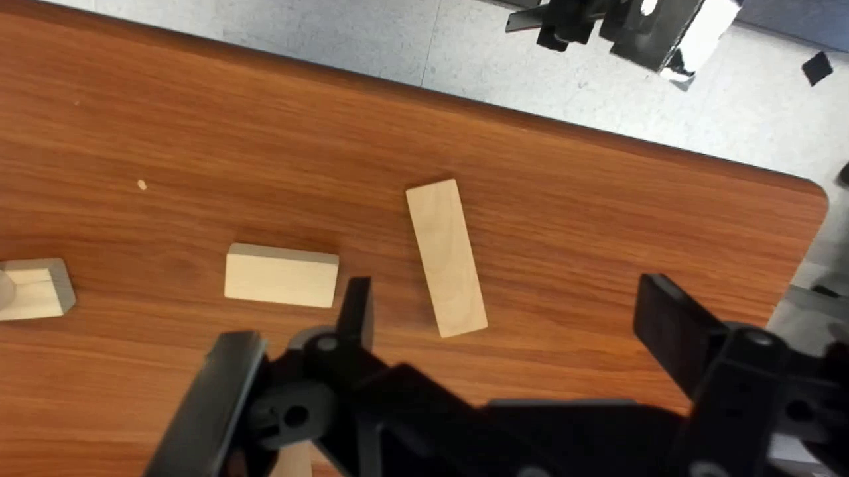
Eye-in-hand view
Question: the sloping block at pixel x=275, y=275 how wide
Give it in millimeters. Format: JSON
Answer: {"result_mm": 30}

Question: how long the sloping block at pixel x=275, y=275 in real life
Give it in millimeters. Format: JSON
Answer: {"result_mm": 60}

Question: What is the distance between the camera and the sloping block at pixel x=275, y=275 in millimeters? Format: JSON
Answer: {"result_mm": 272}

